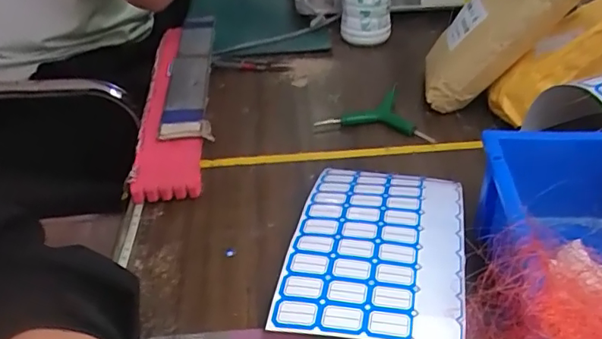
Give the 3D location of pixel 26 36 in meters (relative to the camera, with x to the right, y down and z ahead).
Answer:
(-0.393, -0.191, 0.801)

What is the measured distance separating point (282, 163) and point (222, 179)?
0.192 ft

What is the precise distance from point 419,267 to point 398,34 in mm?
495

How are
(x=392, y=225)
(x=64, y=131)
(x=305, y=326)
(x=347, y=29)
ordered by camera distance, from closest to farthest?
(x=305, y=326)
(x=392, y=225)
(x=347, y=29)
(x=64, y=131)

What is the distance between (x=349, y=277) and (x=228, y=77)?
36.6 cm

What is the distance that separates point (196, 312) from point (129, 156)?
0.51 metres

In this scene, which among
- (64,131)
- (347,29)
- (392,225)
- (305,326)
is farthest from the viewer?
(64,131)

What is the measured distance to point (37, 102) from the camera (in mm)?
815

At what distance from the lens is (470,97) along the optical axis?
54.6 cm

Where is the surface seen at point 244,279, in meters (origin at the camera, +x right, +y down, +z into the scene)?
(-0.041, 0.080, 0.387)

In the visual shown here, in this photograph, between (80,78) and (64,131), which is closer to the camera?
(80,78)

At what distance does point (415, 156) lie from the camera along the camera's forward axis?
1.655ft

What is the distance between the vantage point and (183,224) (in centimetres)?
43.6

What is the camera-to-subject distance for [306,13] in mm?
752

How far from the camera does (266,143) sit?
53.0 cm

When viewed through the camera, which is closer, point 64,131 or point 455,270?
point 455,270

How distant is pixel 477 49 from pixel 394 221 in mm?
230

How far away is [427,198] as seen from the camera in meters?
0.41

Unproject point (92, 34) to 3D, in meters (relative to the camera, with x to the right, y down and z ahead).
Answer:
(-0.324, -0.210, 0.865)

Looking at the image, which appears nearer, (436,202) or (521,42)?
(436,202)

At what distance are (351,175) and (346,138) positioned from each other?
0.08 meters

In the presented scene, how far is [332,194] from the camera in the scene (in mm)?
426

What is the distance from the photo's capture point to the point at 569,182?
15.51 inches
